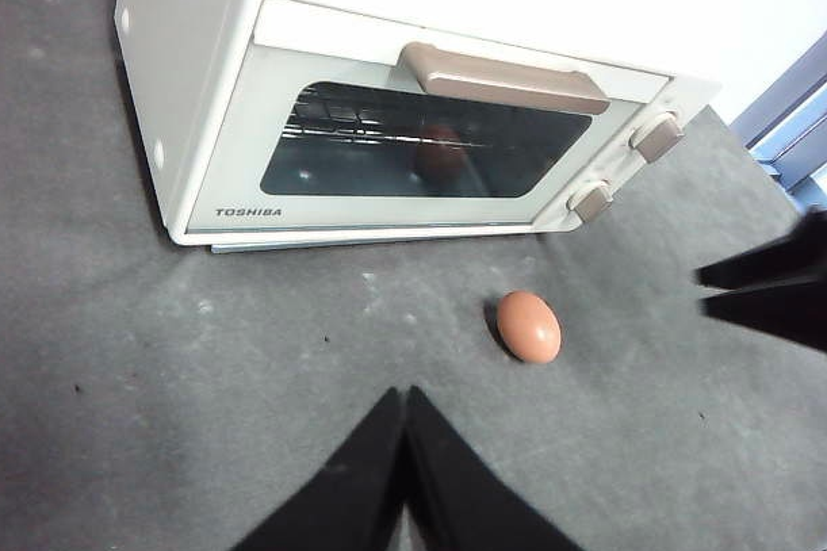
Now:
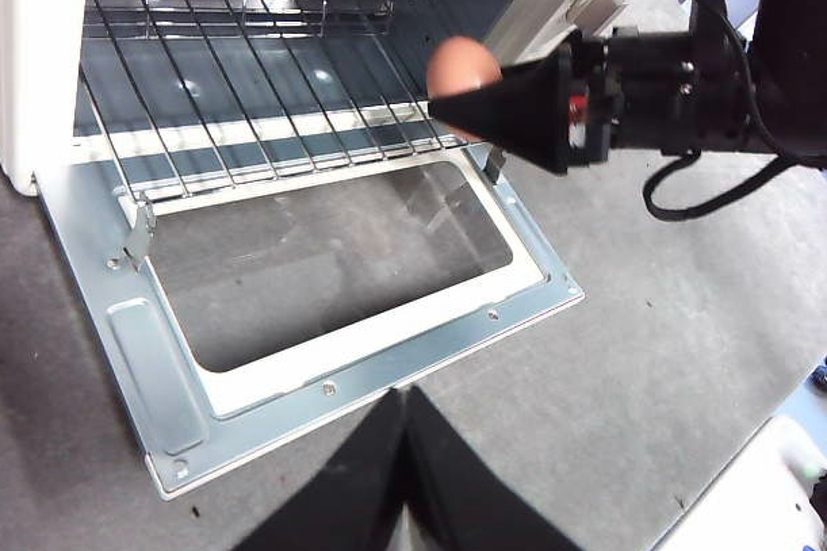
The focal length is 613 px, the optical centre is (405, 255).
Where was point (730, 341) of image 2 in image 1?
[784, 464]
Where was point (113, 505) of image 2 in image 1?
[206, 510]
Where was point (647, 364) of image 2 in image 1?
[697, 473]
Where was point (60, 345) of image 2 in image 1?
[181, 370]
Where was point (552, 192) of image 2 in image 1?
[611, 299]
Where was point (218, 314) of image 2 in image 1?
[307, 364]
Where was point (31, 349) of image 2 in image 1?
[159, 370]
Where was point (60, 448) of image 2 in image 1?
[171, 454]
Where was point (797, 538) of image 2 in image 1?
out of view
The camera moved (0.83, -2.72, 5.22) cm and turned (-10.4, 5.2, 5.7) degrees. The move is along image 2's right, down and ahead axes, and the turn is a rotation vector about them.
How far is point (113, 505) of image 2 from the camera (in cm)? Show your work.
Same point in image 1: (206, 510)
Lens distortion: small
With the camera's turn undone = (206, 510) rotated by (10.4, -5.2, -5.7) degrees = (177, 414)
Parallax in y = 414 − 505 = -91 px
Pixels from centre = 414 − 255 = 159 px
Depth = (focal length × move down − pixels from centre × move ahead) ÷ parallax = (613 × (-2.72) − 159 × 5.22) ÷ (-91) = (-1667.36 − 829.98) ÷ (-91) = -2497.34 ÷ (-91) = 27.4 cm
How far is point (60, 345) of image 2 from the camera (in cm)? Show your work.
Same point in image 1: (181, 370)
Lens distortion: small
With the camera's turn undone = (181, 370) rotated by (10.4, -5.2, -5.7) degrees = (128, 284)
Parallax in x = 128 − 60 = 68 px
Pixels from centre = 128 − 405 = -277 px
Depth = (focal length × move right − pixels from centre × move ahead) ÷ parallax = (613 × 0.83 − (-277) × 5.22) ÷ 68 = (508.79 − (-1445.94)) ÷ 68 = 1954.73 ÷ 68 = 28.7 cm
